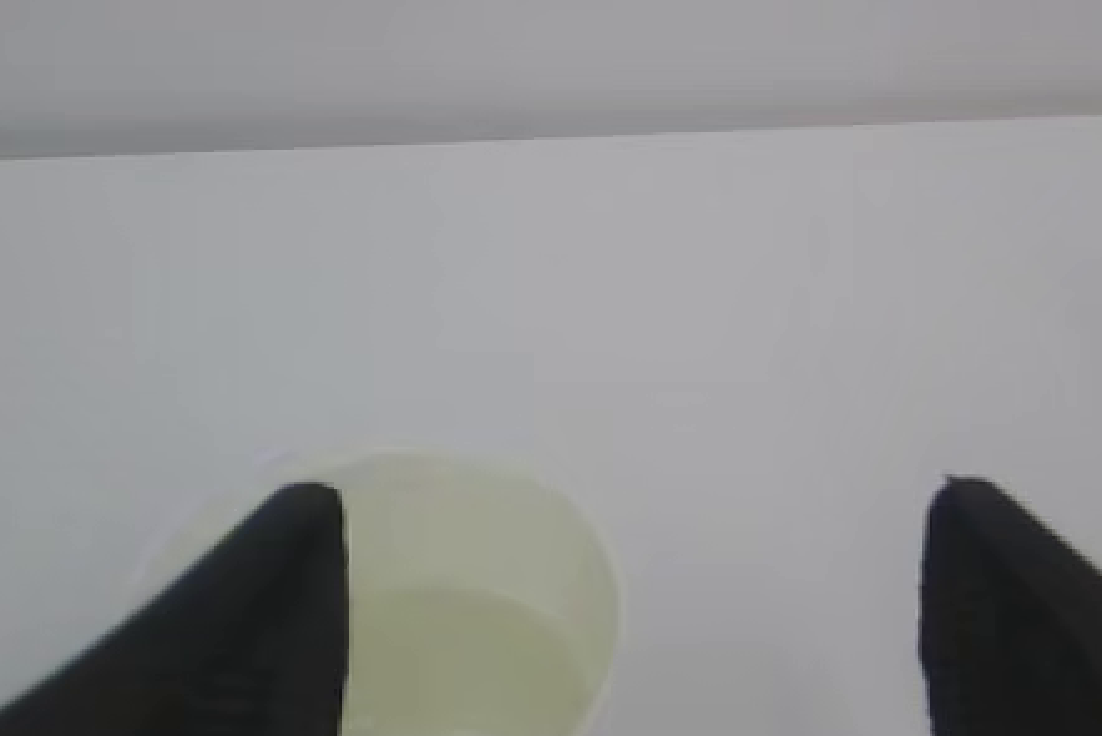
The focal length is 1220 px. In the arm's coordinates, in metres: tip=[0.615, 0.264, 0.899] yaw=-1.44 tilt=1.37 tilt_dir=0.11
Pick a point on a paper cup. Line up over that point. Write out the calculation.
Paper cup: at (469, 652)
Going straight down, the gripper lands: below the picture
Gap right in the picture ≈ -0.022 m
Gap up in the picture ≈ 0.065 m
Picture right, in the arm's axes = (cos(yaw), sin(yaw)) = (cos(-1.44), sin(-1.44)) = (0.130, -0.991)
Picture up, in the arm's axes = (-sin(yaw), cos(yaw)) = (0.991, 0.130)
Move = gap right × picture right + gap up × picture up = -0.022 × (0.130, -0.991) + 0.065 × (0.991, 0.130) = (0.062, 0.030) m
New position = tip + move = (0.615, 0.264) + (0.062, 0.030) = (0.677, 0.294) m
Distance to move = √(0.062² + 0.030²) = 0.069 m
Lined up to begin with (within 0.02 m)? 0.069 ≥ 0.02, so no
